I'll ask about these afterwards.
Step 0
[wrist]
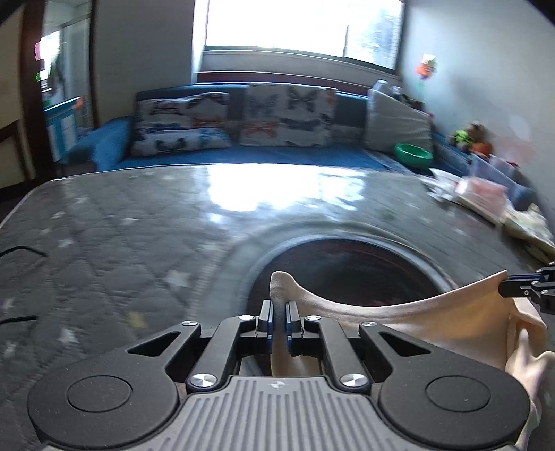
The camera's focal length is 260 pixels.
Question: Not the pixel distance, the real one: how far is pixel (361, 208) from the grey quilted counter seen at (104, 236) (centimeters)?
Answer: Just about 37.1 centimeters.

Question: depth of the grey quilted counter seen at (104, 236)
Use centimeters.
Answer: About 27.7 centimeters from the camera.

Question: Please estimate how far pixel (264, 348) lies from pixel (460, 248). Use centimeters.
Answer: Estimated: 37.4 centimeters.

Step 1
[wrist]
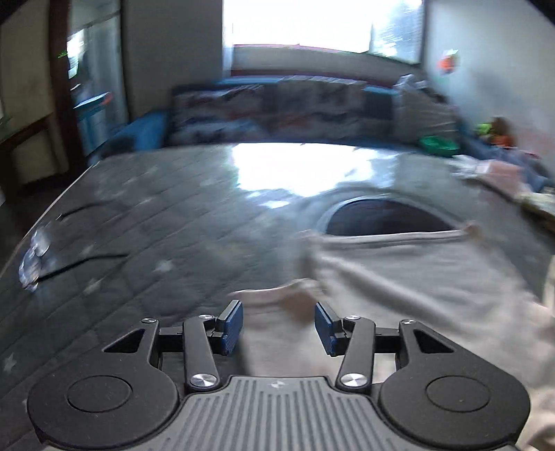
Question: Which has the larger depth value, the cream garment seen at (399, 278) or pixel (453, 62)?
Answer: I think pixel (453, 62).

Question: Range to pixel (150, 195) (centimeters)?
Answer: Its depth is about 35.6 centimeters.

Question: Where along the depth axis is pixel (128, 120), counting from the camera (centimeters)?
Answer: Around 160.6 centimeters.

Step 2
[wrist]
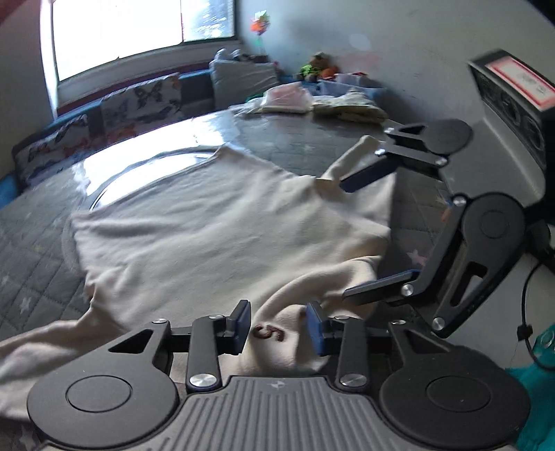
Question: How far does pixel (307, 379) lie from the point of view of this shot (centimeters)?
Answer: Its depth is about 6.1 centimeters.

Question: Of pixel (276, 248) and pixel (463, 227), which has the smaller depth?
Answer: Pixel (463, 227), I think.

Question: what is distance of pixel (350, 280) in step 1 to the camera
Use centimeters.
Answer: Maybe 24.0 centimeters.

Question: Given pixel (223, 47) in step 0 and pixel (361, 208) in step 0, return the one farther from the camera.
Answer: Pixel (223, 47) in step 0, by depth.

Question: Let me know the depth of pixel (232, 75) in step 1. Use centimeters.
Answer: Close to 170.2 centimeters.

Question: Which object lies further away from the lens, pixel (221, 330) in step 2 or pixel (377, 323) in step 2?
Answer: Farther: pixel (377, 323) in step 2

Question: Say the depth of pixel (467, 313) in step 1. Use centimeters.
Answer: Somewhere near 20.5 centimeters.

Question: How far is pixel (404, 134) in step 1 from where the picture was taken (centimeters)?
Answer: Approximately 164.4 centimeters.

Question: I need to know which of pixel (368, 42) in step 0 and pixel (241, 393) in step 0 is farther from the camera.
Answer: pixel (368, 42) in step 0

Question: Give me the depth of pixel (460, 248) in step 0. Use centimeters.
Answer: Roughly 33.2 centimeters from the viewpoint.

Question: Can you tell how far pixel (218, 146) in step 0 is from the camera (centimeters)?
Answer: Estimated at 142.1 centimeters.

